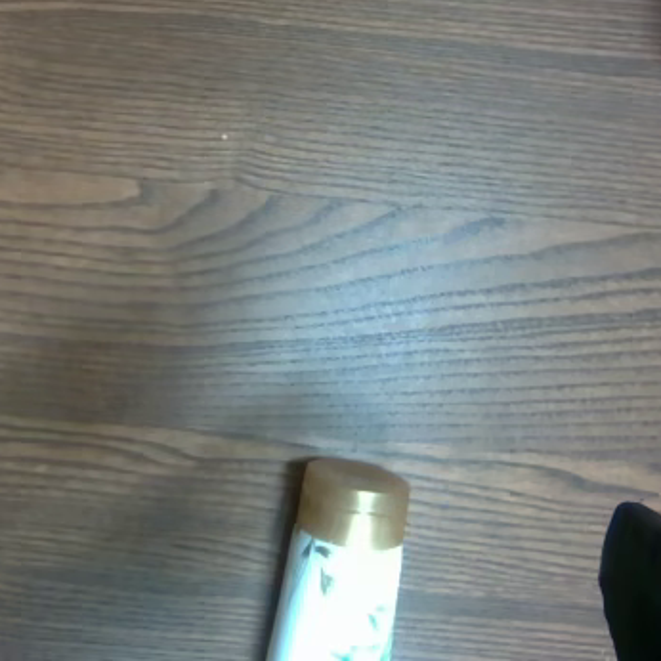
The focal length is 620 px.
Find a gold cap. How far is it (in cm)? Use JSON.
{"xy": [352, 495], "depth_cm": 26.0}
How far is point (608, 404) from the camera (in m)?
0.313
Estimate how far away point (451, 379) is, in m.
0.311
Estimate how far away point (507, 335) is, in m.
0.313
